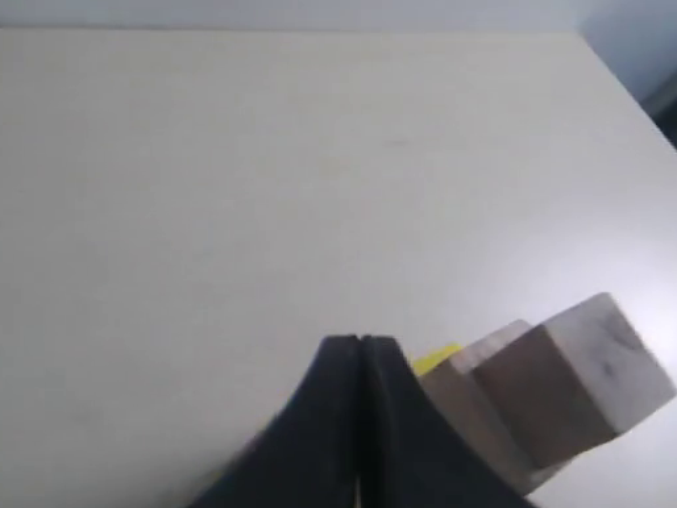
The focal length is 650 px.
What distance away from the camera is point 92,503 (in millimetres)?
336

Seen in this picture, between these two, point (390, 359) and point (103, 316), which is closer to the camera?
point (390, 359)

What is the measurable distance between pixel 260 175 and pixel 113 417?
21.1 cm

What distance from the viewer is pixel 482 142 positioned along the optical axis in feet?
2.19

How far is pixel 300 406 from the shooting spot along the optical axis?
0.299ft

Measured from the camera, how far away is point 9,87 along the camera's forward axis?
43.6 cm

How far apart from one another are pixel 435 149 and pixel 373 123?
68 millimetres

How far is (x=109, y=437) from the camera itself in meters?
0.35

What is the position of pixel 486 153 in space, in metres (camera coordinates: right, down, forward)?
(0.153, -0.104, 0.658)

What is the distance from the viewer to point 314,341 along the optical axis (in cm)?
44.4

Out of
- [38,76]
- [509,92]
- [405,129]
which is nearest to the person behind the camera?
[38,76]

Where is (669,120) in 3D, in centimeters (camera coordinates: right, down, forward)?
(95.6, -38.6, 183.8)

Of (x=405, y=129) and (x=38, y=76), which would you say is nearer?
(x=38, y=76)

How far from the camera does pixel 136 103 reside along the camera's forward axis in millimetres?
480

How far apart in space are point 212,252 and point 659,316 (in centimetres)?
45.5

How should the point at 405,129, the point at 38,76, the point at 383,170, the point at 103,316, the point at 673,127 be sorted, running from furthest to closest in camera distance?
the point at 673,127 > the point at 405,129 > the point at 383,170 > the point at 38,76 > the point at 103,316

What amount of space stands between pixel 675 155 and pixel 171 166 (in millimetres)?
703

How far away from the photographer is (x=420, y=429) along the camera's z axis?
0.09 metres

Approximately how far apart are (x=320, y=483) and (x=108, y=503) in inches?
12.02

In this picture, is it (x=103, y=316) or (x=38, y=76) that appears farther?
(x=38, y=76)

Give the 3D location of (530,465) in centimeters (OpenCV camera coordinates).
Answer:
(6.2, 6.8, 21.3)

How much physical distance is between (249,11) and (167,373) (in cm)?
32.0

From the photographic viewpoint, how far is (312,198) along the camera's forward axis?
51.3 centimetres
